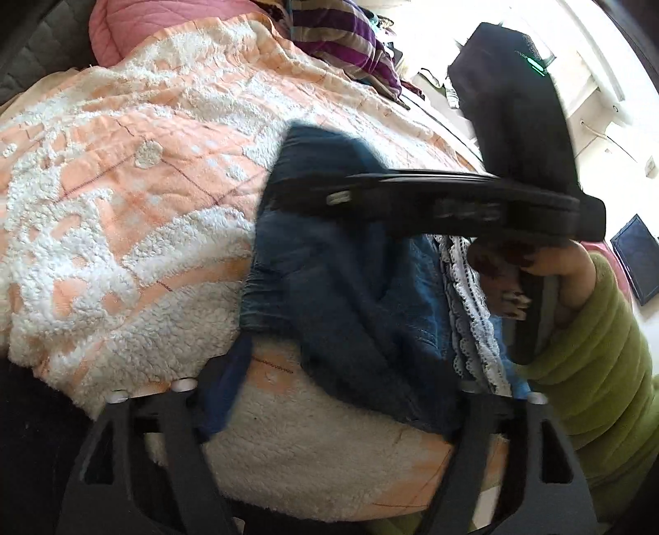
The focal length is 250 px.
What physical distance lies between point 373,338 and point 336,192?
6.8 cm

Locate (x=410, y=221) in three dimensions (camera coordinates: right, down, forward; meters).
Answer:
(0.028, -0.017, 0.082)

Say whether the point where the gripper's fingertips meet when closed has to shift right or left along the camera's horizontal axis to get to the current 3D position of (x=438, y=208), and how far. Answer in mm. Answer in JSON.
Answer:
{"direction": "right", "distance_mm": 36}

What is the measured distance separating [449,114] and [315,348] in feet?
10.061

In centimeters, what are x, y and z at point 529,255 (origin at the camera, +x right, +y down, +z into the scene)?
(9.8, -0.7, 9.4)

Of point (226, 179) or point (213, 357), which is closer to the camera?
point (213, 357)

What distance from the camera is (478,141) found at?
11.7 centimetres

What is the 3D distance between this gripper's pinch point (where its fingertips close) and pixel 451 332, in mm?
112

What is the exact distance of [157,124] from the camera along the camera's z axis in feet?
0.504

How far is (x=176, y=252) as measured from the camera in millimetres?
117

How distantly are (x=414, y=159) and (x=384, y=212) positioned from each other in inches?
16.63

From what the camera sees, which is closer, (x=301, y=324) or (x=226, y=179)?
(x=301, y=324)

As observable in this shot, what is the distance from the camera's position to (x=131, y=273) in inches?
3.69

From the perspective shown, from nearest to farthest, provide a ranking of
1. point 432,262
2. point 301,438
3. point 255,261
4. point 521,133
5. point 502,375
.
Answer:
point 521,133 < point 301,438 < point 255,261 < point 502,375 < point 432,262

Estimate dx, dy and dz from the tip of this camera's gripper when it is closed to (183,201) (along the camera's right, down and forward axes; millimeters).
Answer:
(-89, -78, 5)

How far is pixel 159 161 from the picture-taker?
13.7 centimetres

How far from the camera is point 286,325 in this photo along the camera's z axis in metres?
0.119

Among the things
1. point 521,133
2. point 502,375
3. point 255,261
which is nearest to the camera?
point 521,133

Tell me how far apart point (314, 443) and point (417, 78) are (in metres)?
3.010

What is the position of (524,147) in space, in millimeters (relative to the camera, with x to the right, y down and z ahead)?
(87, -55, 76)

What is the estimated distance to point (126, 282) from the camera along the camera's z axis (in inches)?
3.47

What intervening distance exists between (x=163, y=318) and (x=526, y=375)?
216mm

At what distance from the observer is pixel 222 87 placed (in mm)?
245

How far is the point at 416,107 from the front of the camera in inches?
37.99

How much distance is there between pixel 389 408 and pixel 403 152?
1.451 ft

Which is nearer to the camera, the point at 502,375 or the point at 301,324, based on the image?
the point at 301,324

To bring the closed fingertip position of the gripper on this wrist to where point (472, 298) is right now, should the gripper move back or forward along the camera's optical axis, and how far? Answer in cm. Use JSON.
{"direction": "forward", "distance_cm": 5.9}
